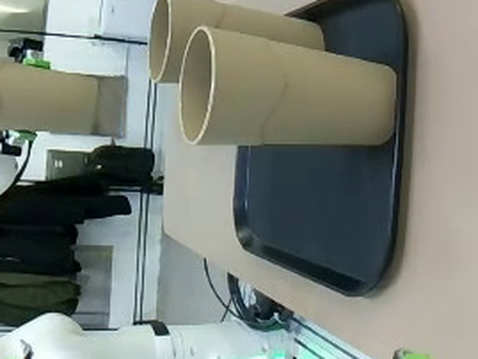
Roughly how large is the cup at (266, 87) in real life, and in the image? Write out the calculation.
Actual size ≈ 16.8 cm
Endpoints: (180, 84), (394, 93)
Size in pixels = √((394 - 180)² + (93 - 84)²) = 214 px
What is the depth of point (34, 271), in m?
3.87
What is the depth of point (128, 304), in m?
4.29
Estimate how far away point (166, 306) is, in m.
4.25
